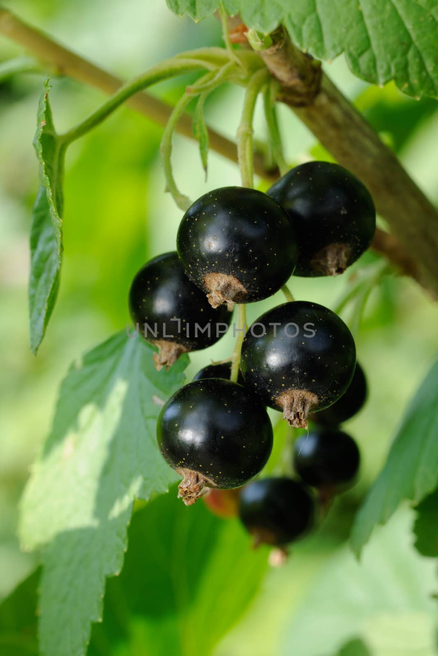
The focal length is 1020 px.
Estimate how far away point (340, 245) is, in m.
0.107
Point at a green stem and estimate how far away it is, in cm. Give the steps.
Pixel: (133, 88)
Edges: (61, 136), (200, 60)
Apparent span = √((200 − 61)² + (136 − 60)²) = 158 px
Physical span ≈ 1.8 cm
Distance from the camera = focal length × physical span ÷ apparent span = 1020 × 1.8 ÷ 158 = 11.6 cm
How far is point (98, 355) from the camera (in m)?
0.143
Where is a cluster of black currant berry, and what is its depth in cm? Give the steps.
Pixel: (271, 346)
Edges: (245, 524), (284, 175)
Apparent span = √((284 − 245)² + (524 − 175)²) = 351 px
Physical span ≈ 3.5 cm
Distance from the camera = focal length × physical span ÷ apparent span = 1020 × 3.5 ÷ 351 = 10.2 cm
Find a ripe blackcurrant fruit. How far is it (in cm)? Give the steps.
Pixel: (298, 358)
Edges: (290, 424), (306, 301)
Apparent span = √((306 − 290)² + (424 − 301)²) = 124 px
Physical span ≈ 1.2 cm
Distance from the camera = focal length × physical span ÷ apparent span = 1020 × 1.2 ÷ 124 = 9.9 cm
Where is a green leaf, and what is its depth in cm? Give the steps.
Pixel: (44, 223)
Edges: (35, 353), (47, 79)
Apparent span = √((47 − 35)² + (353 − 79)²) = 274 px
Physical span ≈ 3.0 cm
Distance from the camera = focal length × physical span ÷ apparent span = 1020 × 3.0 ÷ 274 = 11.2 cm
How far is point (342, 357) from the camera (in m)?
0.099
